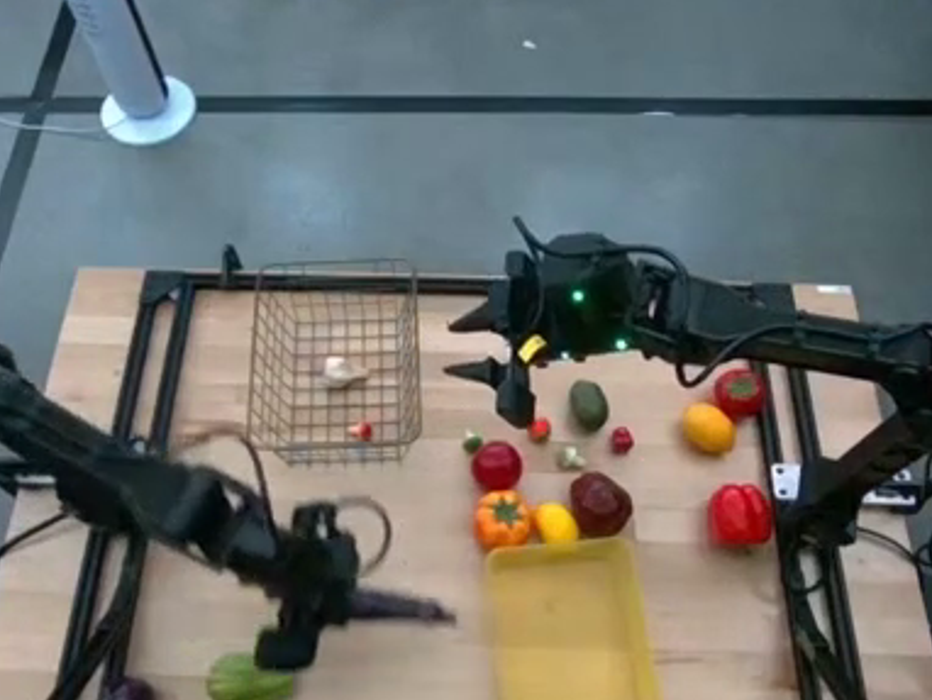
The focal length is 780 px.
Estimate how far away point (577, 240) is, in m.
0.687
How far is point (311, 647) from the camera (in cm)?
78.0
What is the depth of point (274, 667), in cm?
77.8
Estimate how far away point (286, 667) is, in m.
0.774
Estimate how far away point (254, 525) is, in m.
0.723
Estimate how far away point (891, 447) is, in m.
0.766
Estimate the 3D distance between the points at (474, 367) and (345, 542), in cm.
22.2
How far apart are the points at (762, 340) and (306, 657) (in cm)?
52.3
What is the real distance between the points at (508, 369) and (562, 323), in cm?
7.3
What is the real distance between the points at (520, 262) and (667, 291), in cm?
16.1
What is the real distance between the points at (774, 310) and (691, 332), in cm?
7.9
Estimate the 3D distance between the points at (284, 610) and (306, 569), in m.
0.130
